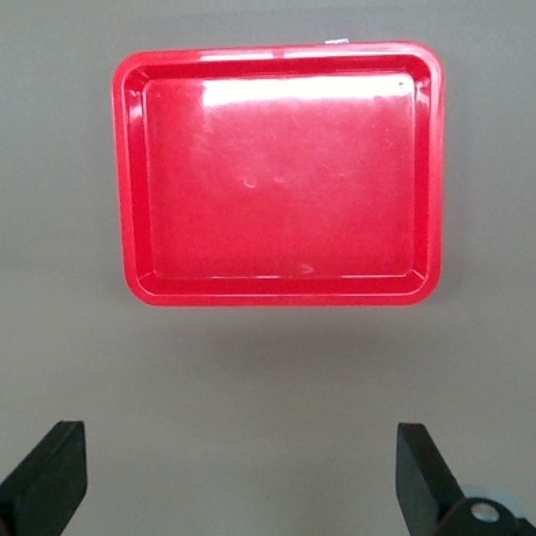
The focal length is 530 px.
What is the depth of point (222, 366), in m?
0.626
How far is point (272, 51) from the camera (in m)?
0.525
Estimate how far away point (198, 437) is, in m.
0.645
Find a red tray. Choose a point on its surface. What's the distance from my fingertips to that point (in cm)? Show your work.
Where the fingertips would meet: at (242, 434), depth ≈ 16.4 cm
Red tray: at (278, 168), depth ≈ 57.4 cm
Forward = object depth − fingertip depth = 57.4 − 16.4 = 41.0 cm
Right of the fingertips ≈ 1.4 cm
Down from the fingertips ≈ -13.4 cm
Distance = √(forward² + right² + down²) = √(41.0² + 1.4² + (-13.4)²) = 43.2 cm
